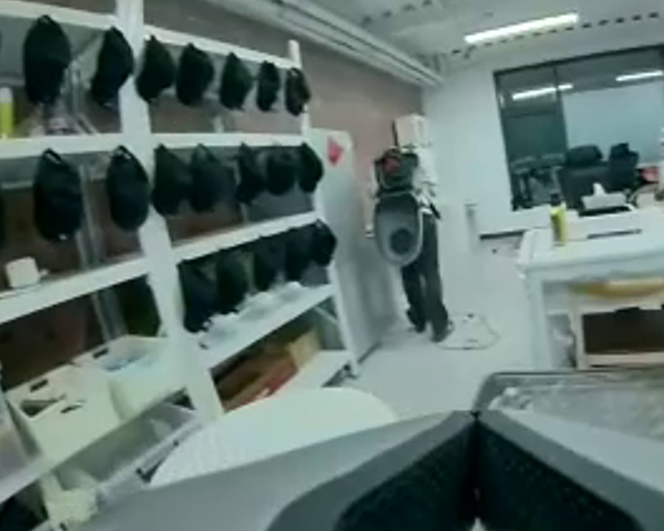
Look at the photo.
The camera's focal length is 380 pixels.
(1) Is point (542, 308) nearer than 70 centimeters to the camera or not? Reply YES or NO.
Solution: NO
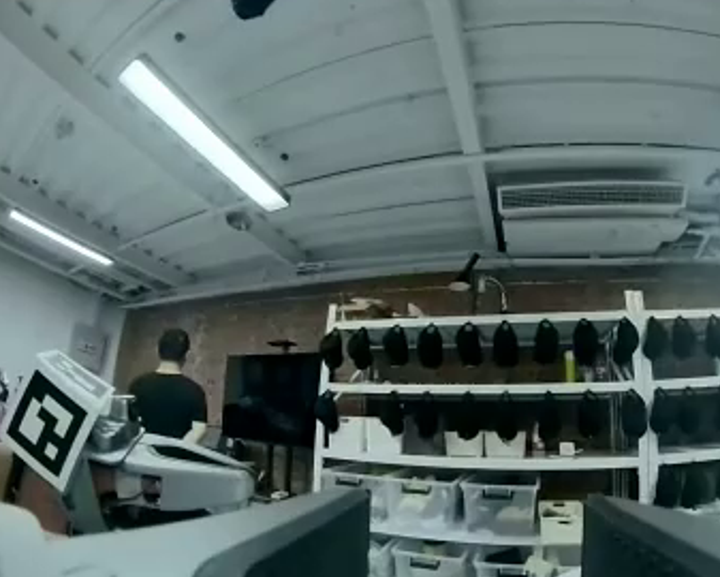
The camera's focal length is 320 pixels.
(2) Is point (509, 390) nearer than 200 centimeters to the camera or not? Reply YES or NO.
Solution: YES
